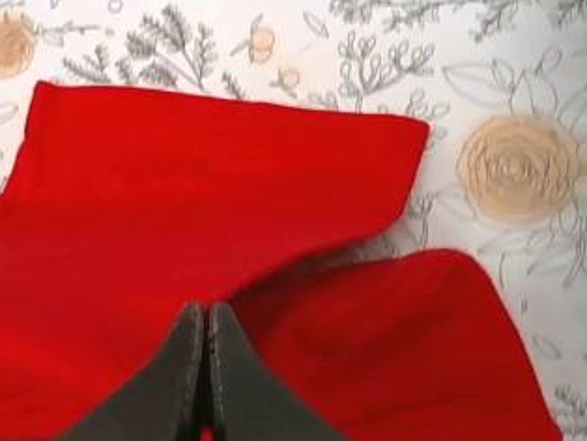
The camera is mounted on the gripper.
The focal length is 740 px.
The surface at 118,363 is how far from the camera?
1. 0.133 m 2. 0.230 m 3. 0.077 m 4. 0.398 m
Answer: 2
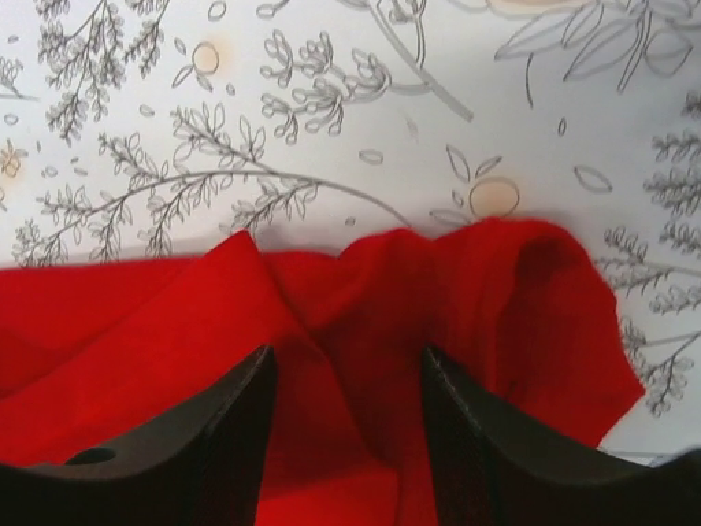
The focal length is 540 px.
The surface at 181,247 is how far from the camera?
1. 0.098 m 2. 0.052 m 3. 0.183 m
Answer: 3
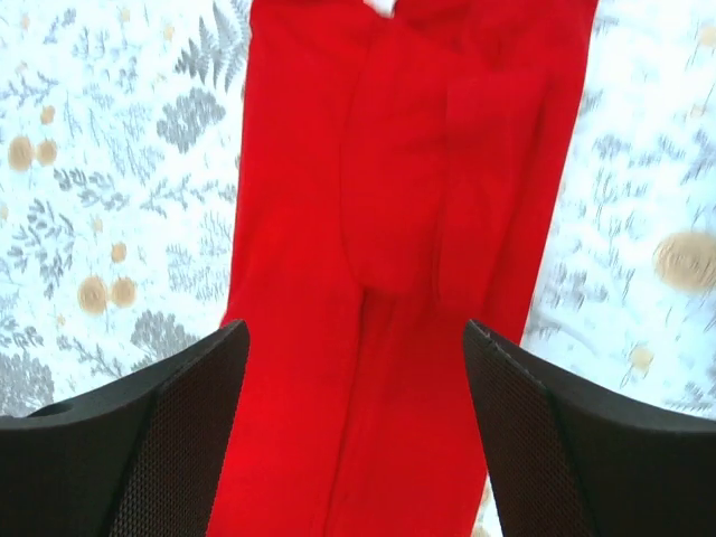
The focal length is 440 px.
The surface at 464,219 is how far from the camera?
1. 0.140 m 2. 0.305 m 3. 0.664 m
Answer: 2
